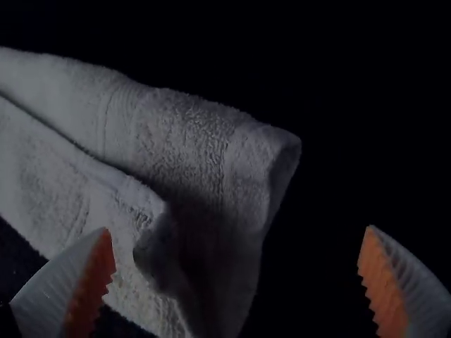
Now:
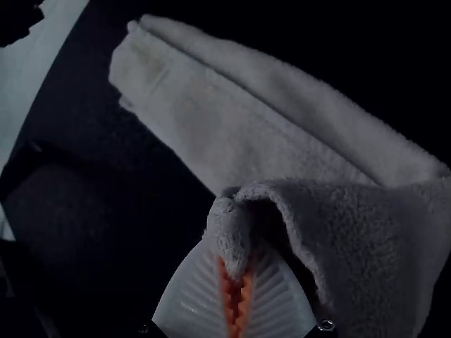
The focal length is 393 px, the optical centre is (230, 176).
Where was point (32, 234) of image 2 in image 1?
out of view
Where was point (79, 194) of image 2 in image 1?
out of view
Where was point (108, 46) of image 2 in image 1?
out of view
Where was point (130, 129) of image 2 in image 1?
out of view
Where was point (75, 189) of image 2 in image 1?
out of view
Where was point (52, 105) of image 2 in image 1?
out of view
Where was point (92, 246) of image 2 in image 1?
out of view
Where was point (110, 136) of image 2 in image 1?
out of view
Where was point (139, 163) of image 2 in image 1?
out of view
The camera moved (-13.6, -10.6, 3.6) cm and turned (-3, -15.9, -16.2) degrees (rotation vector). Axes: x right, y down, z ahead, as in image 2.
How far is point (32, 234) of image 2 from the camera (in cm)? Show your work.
Same point in image 1: out of view, so can't triangulate
Depth ≈ 42.8 cm
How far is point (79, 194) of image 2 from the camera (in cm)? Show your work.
Same point in image 1: out of view, so can't triangulate
Depth ≈ 38.1 cm
